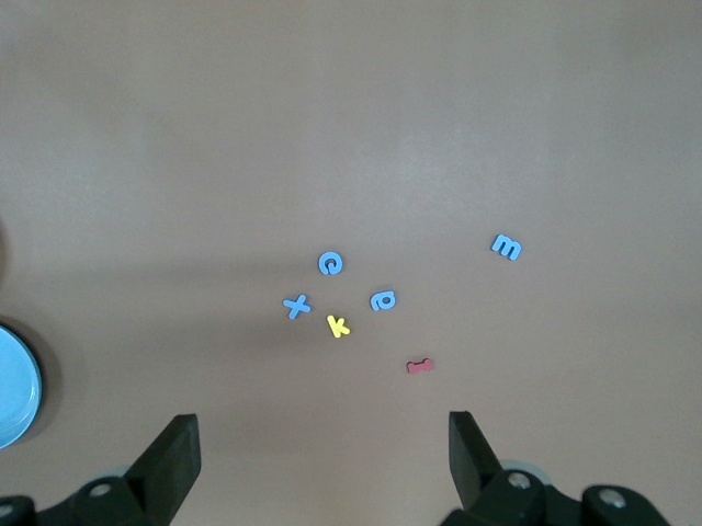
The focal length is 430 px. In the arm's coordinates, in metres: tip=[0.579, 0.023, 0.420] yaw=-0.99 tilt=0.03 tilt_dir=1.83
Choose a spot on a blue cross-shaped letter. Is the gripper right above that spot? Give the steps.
Blue cross-shaped letter: at (296, 306)
Where the gripper would land: (352, 276)
Error right in the image ≈ -0.077 m
Error up in the image ≈ -0.040 m
Image right, in the arm's axes = (cos(yaw), sin(yaw)) = (cos(-0.99), sin(-0.99)) = (0.549, -0.836)
Image up, in the arm's axes = (-sin(yaw), cos(yaw)) = (0.836, 0.549)
Move = error right · image right + error up · image up = -0.077 · (0.549, -0.836) + (-0.040) · (0.836, 0.549) = (-0.076, 0.042) m
New position = tip + move = (0.579, 0.023) + (-0.076, 0.042) = (0.503, 0.065) m
Distance to move = √((-0.076)² + 0.042²) = 0.087 m
Lined up (within 0.02 m)? 0.087 ≥ 0.02, so no
